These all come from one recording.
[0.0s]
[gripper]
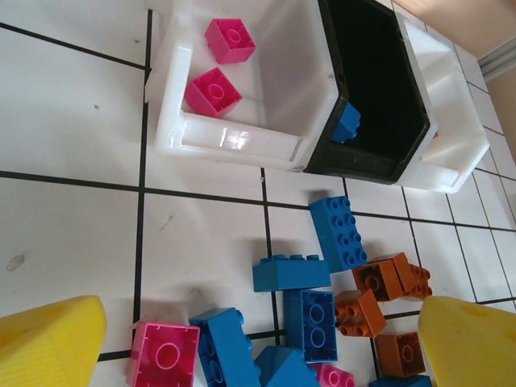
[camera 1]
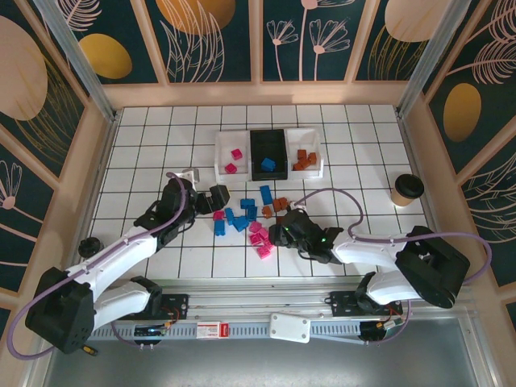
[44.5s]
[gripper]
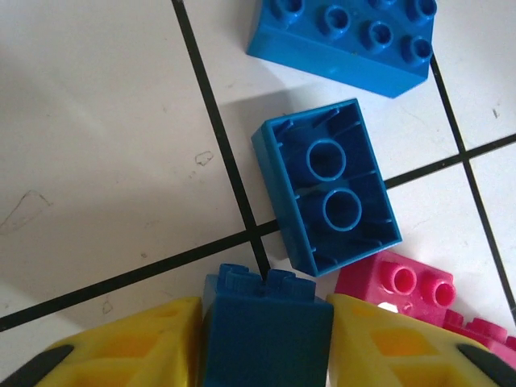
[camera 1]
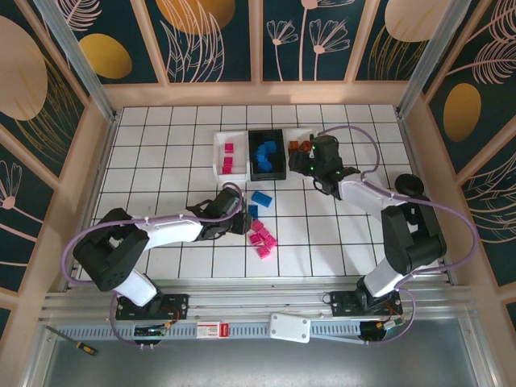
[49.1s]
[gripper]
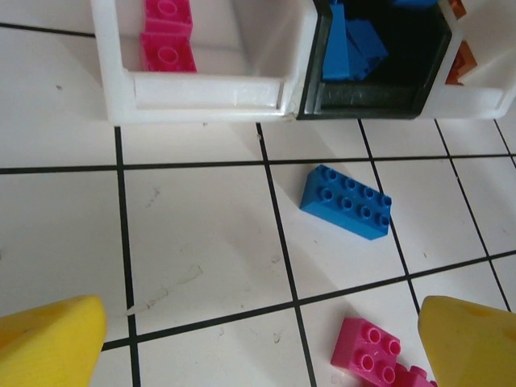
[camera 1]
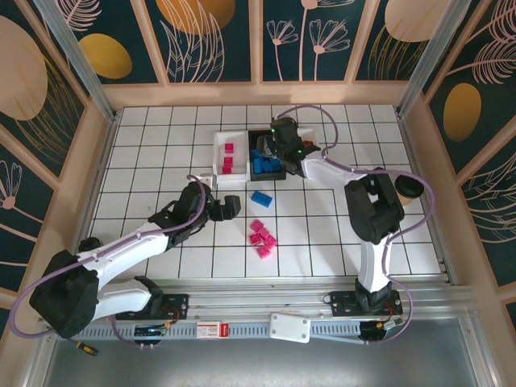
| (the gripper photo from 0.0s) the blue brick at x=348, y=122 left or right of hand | right |
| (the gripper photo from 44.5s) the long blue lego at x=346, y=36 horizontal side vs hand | right |
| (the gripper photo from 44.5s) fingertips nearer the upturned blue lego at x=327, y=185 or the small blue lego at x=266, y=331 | the small blue lego |
